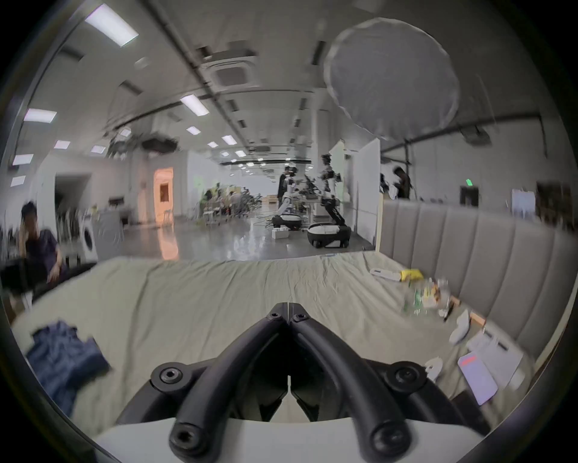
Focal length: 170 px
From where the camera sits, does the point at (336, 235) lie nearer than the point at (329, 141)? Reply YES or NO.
YES

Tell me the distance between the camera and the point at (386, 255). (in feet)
~3.0 ft

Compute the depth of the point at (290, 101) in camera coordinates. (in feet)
~16.8 ft

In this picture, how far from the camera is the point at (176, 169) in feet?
~19.0 ft

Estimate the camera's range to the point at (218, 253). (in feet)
~8.7 ft

